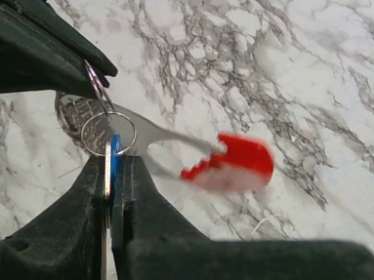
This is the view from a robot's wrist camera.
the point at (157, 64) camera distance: 56.4 cm
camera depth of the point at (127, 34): 58.6 cm
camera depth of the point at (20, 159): 47.2 cm
